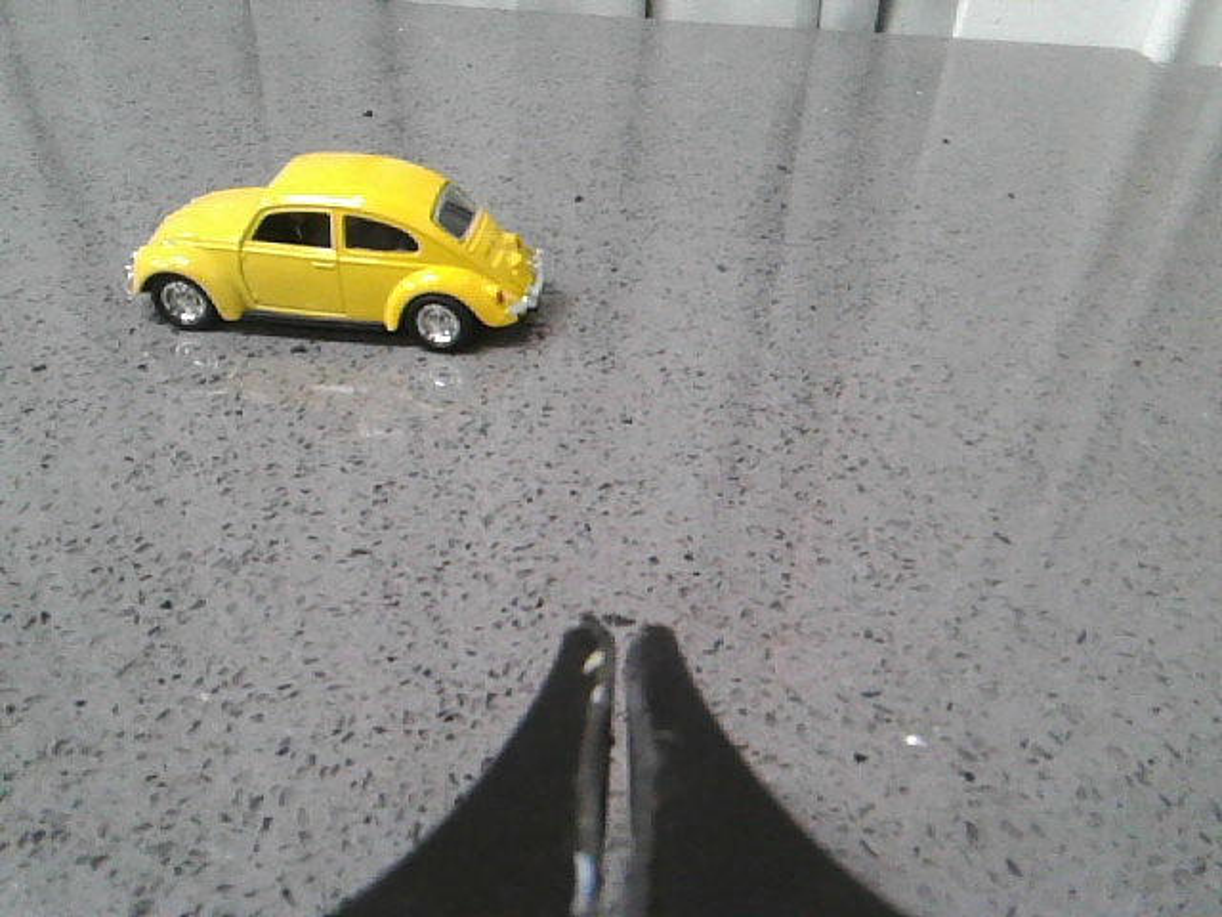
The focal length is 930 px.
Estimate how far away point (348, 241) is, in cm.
24.7
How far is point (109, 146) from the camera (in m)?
0.369
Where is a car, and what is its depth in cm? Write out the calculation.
Position in the image: (335, 251)
Edge pixels: (153, 231), (543, 263)
Apparent span = √((543 − 153)² + (263 − 231)²) = 391 px
Real span ≈ 10.7 cm
Depth = focal length × real span ÷ apparent span = 930 × 10.7 ÷ 391 = 25.5 cm
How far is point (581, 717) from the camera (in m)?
0.089
